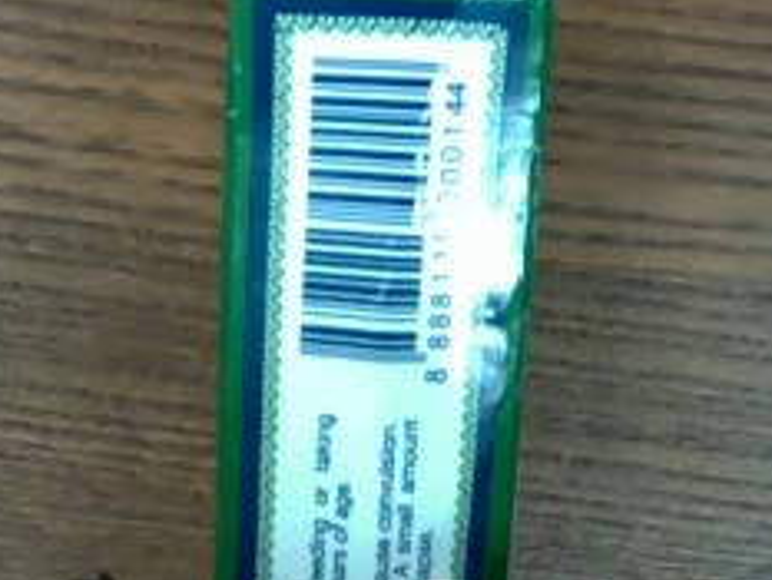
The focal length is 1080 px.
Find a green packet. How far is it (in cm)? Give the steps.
Position in the image: (395, 4)
Opposite edges: (223, 368), (520, 391)
Size in pixels = √((520 - 223)² + (391 - 368)²) = 298 px
True size ≈ 2.3 cm
Depth = focal length × true size / size in pixels = 1080 × 2.3 / 298 = 8.3 cm
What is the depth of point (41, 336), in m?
0.12
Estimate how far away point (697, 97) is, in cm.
11.7
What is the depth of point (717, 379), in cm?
12.3
